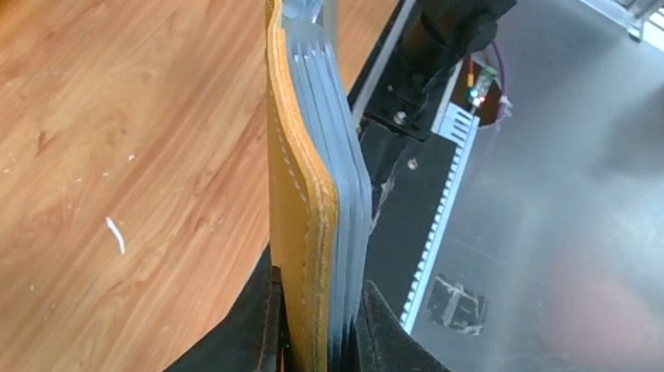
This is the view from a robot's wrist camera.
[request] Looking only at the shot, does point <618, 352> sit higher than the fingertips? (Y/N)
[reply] N
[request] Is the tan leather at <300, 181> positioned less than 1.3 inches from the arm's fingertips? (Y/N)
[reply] N
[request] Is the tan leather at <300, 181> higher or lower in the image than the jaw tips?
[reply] higher
